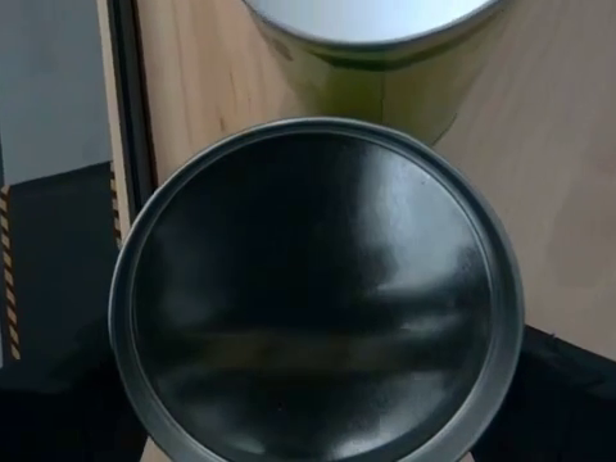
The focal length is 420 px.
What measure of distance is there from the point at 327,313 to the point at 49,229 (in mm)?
1441

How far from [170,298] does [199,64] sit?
12.53 inches

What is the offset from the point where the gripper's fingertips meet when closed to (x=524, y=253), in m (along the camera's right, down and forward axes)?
(0.079, -0.012, 0.050)

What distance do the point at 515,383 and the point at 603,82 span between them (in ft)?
0.44

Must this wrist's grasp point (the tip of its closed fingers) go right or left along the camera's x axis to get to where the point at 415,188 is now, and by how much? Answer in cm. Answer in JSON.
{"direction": "right", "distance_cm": 1.8}

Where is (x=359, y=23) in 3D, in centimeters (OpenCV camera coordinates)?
(0.9, -3.8, 7.8)

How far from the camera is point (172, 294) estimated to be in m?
0.07

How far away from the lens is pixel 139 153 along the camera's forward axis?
331 mm

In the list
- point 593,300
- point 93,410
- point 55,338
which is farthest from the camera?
point 55,338

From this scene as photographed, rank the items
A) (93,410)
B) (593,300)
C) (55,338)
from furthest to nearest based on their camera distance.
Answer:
(55,338)
(593,300)
(93,410)

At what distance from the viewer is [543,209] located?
0.523 feet

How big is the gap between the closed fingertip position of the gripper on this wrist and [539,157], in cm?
11.0

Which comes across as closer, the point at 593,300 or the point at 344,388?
the point at 344,388

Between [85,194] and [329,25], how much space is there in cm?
135.6

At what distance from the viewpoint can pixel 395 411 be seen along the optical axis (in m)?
0.07

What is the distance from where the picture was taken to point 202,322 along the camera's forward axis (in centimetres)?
7.2

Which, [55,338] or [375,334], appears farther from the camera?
[55,338]

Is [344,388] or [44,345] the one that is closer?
[344,388]

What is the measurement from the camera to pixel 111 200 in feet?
4.00

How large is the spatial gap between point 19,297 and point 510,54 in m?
1.50

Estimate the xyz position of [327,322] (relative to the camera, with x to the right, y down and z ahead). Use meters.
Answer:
(0.003, 0.016, 0.072)

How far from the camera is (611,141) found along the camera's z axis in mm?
157

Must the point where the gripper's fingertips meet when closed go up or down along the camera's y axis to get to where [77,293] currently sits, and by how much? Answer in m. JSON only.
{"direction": "down", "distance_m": 0.172}

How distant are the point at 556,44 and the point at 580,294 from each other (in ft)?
0.30

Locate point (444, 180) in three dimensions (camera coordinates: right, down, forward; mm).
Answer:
(23, -9, 73)

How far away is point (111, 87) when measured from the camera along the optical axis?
0.34m

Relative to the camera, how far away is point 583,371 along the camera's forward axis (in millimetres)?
67
